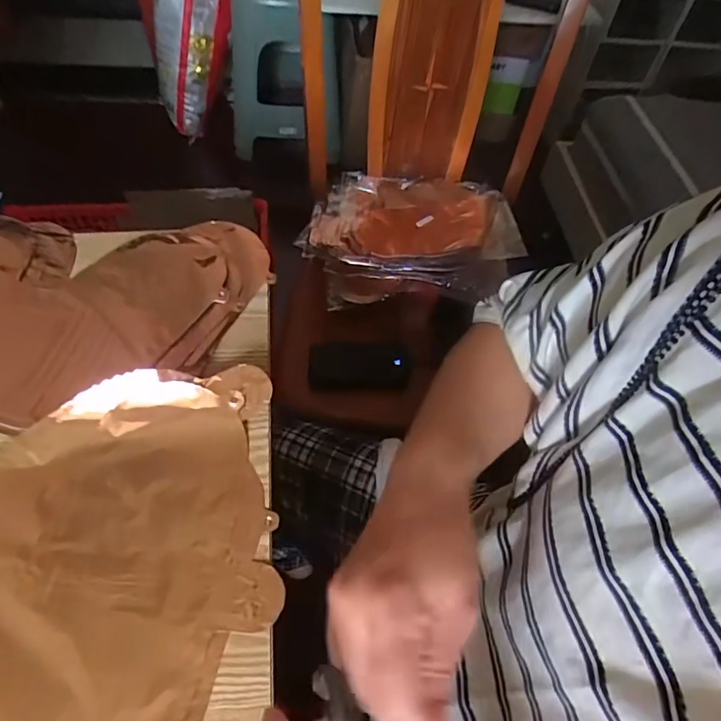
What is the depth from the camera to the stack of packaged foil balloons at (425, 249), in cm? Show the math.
Opposite edges: (295, 243), (521, 235)
Real span parallel to the image plane ≈ 39.1 cm
Apparent span = √((521 - 295)² + (243 - 235)²) = 226 px
Focal length ≈ 510 px
Depth = focal length × real span / apparent span = 510 × 39.1 / 226 = 88.2 cm
